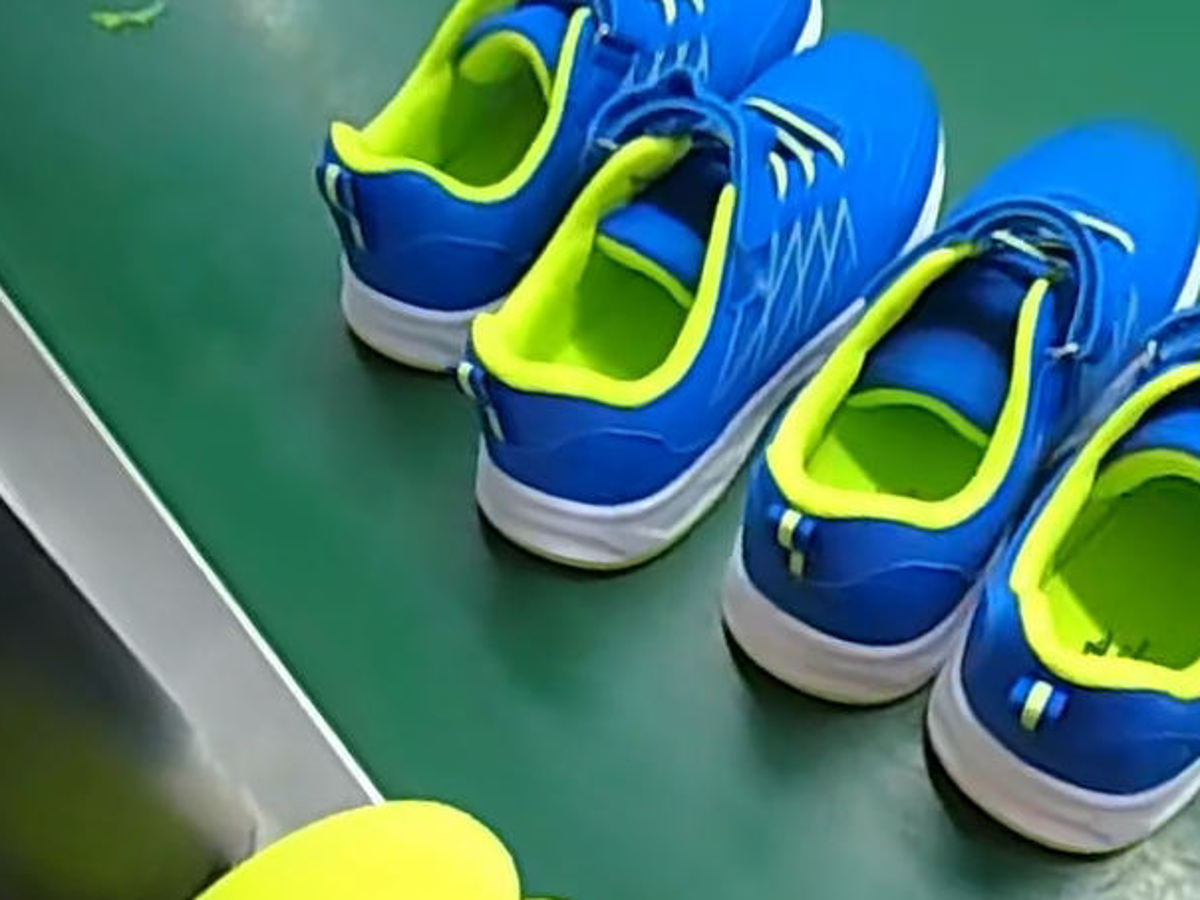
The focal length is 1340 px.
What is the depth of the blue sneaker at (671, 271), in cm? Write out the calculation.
Edges: (889, 43), (500, 539)
Real size across the line of sight ≈ 21.4 cm
Apparent size = sqrt((889 - 500)^2 + (539 - 43)^2) = 630 px
Distance from the camera = focal length * real size / apparent size = 1340 * 21.4 / 630 = 45.5 cm
